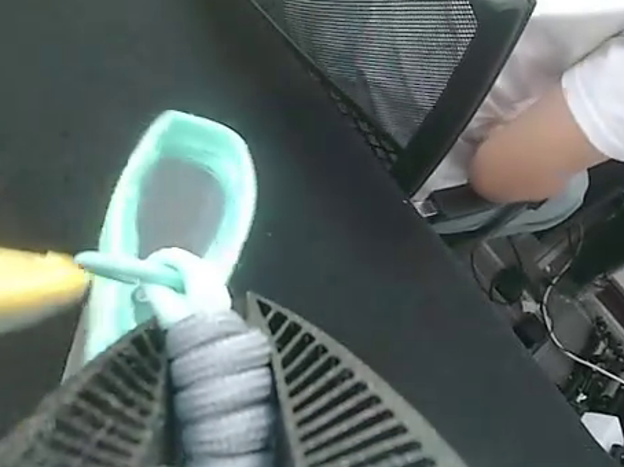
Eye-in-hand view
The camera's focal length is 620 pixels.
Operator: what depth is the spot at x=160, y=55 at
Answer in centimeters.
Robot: Approx. 50.0 cm
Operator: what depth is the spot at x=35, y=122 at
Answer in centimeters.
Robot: Approx. 41.6 cm
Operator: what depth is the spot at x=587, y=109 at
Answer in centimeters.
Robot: Approx. 60.5 cm
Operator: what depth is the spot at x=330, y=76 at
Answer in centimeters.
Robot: Approx. 65.4 cm
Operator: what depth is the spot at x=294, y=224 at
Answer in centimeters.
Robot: Approx. 48.1 cm
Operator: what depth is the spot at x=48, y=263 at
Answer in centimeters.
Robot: Approx. 17.3 cm
